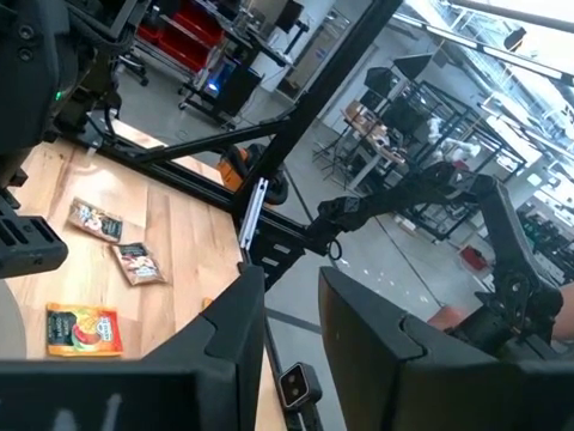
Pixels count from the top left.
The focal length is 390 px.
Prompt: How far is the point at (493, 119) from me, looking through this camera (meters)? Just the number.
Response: 5.16

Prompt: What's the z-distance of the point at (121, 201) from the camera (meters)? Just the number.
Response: 0.61

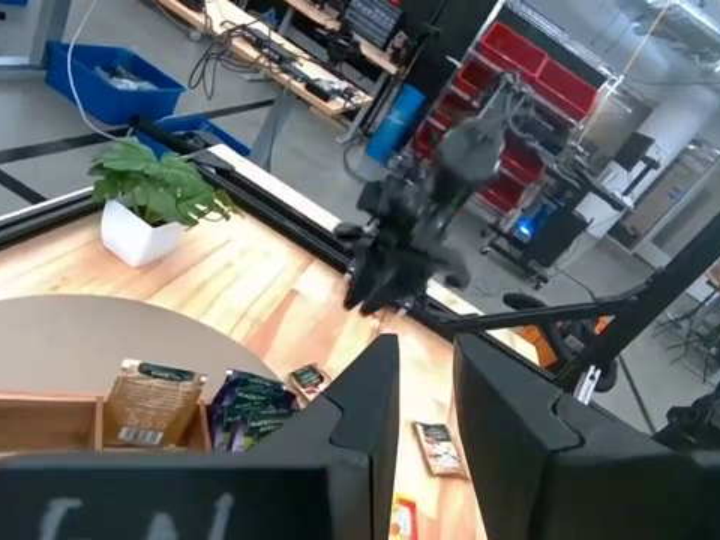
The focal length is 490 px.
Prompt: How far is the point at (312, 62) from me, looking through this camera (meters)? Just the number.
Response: 2.37

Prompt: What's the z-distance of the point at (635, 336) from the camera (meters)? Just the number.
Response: 0.74

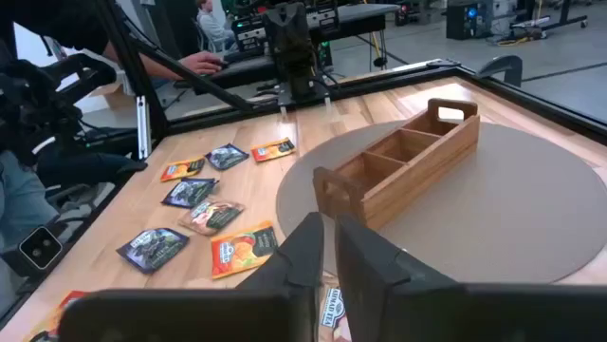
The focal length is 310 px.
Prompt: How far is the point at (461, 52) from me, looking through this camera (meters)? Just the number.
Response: 4.03

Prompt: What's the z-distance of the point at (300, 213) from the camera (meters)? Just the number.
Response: 0.39

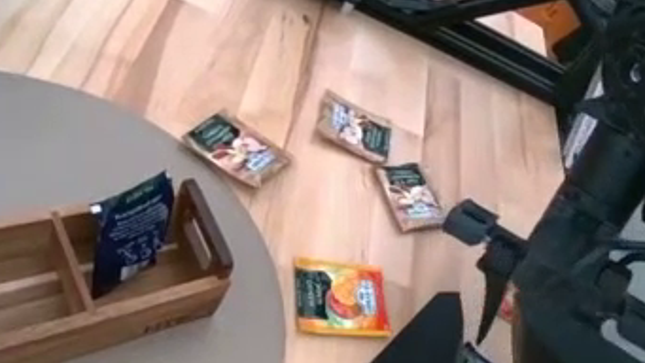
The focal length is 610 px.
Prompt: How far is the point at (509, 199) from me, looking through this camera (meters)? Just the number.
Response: 0.65

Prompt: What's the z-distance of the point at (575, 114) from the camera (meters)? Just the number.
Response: 0.76

